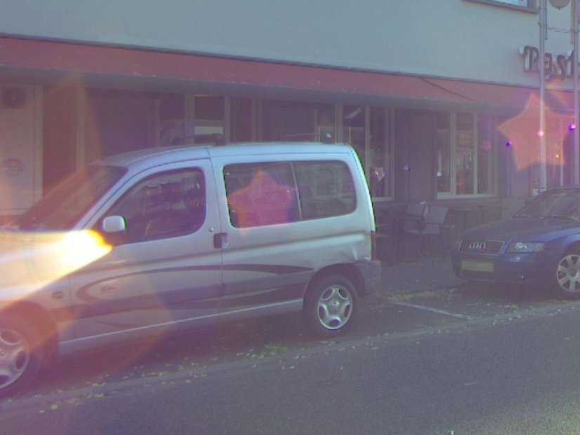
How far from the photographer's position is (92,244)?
18.1 ft

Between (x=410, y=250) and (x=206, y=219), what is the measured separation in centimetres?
642

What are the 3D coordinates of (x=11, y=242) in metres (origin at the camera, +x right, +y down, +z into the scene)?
(-1.87, 0.14, 5.32)

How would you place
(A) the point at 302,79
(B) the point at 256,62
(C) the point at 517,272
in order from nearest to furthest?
(C) the point at 517,272
(A) the point at 302,79
(B) the point at 256,62

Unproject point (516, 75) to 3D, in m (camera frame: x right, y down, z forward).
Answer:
(4.60, -2.79, 13.47)

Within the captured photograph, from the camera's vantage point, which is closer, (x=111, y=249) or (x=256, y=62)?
(x=111, y=249)

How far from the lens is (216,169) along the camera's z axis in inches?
241

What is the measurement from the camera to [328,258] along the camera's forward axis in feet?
21.4

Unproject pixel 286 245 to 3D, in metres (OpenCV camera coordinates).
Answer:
(-0.01, 0.23, 6.23)

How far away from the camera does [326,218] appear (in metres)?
6.49

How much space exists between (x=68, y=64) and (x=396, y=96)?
4283mm

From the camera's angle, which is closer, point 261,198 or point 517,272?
point 261,198

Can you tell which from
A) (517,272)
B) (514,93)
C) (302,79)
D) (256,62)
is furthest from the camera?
(514,93)

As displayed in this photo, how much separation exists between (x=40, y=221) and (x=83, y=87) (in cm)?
420

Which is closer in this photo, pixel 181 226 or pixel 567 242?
pixel 181 226

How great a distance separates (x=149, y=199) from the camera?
7.21m

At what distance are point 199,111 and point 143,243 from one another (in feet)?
34.6

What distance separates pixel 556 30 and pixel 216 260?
11.0m

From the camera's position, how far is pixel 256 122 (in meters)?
11.2

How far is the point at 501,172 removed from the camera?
13.4 metres

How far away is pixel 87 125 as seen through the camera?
9.97m

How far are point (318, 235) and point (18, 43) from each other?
15.8ft

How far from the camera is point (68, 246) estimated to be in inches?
213
